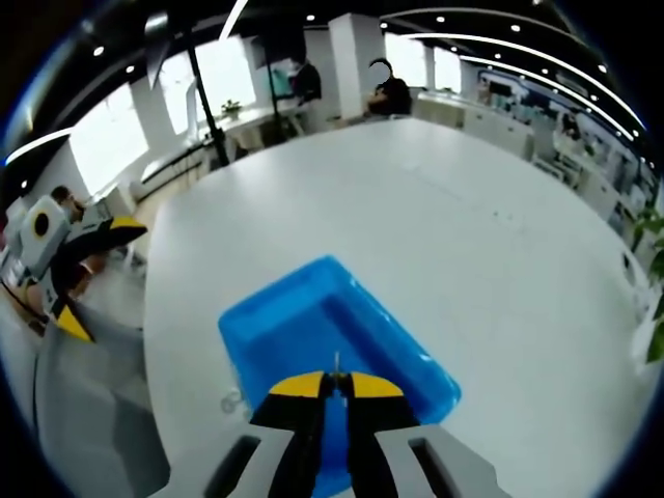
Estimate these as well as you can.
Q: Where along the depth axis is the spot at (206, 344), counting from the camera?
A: Around 211 mm.
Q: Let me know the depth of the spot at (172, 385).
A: It's about 174 mm away.
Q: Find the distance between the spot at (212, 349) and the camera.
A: The spot at (212, 349) sits about 207 mm away.
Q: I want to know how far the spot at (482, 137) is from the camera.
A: Roughly 1704 mm from the viewpoint.
